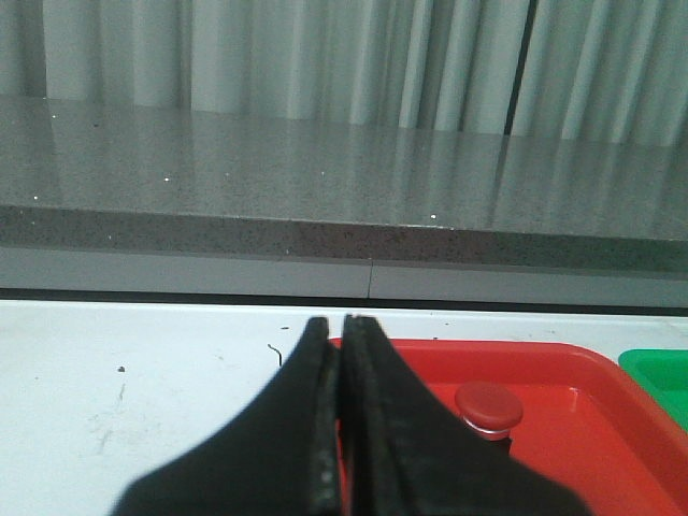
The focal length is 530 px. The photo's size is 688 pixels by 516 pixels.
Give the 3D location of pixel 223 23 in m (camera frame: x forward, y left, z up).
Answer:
(1.036, 0.238, 0.412)

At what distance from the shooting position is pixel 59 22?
100.1cm

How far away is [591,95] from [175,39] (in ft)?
2.97

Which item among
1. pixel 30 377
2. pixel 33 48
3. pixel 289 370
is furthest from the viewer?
pixel 33 48

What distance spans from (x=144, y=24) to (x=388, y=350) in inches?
42.95

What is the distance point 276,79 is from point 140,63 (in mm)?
267

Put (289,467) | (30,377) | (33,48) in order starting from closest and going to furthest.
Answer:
(289,467), (30,377), (33,48)

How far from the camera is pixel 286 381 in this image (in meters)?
0.09

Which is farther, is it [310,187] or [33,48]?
[33,48]

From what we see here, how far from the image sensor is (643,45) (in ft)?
3.73

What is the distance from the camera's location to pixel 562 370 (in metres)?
0.45

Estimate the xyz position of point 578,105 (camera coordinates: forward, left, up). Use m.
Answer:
(1.173, -0.517, 0.283)

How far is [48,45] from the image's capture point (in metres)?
1.01

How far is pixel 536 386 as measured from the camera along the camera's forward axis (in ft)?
1.48

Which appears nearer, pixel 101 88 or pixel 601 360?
pixel 601 360

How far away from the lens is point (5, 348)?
1.452ft

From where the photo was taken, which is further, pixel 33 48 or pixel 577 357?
pixel 33 48

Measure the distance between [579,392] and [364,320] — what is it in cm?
39.7

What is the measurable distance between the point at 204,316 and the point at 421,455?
47.8 cm

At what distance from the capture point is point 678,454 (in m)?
0.35

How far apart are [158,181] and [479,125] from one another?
2.616 ft

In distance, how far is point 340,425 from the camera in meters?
0.10

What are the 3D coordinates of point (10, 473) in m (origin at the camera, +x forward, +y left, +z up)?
(0.323, 0.204, -0.146)
